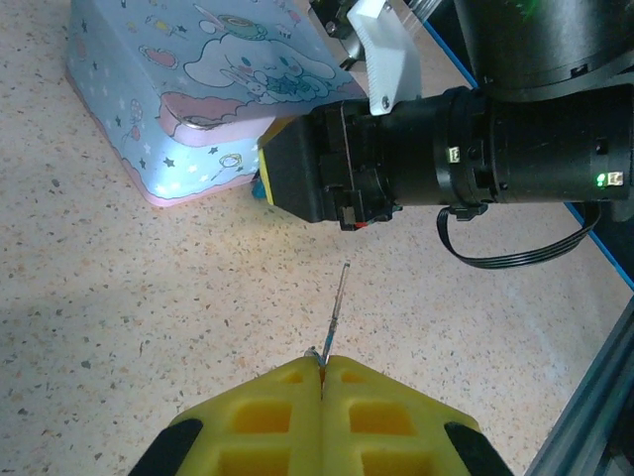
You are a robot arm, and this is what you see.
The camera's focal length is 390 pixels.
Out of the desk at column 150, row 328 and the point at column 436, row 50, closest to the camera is the desk at column 150, row 328.
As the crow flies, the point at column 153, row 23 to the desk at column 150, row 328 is 0.169 m.
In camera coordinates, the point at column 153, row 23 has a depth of 0.215 m.
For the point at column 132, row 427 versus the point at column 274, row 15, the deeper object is the point at column 274, row 15.
